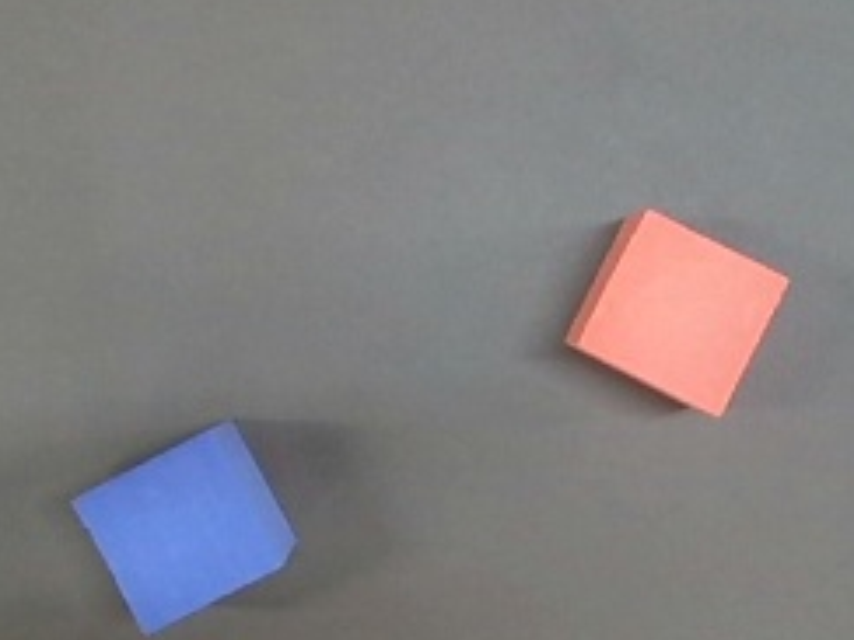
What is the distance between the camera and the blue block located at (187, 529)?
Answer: The blue block located at (187, 529) sits about 51.9 cm away.
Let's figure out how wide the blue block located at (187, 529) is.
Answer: Somewhere near 6.8 cm.
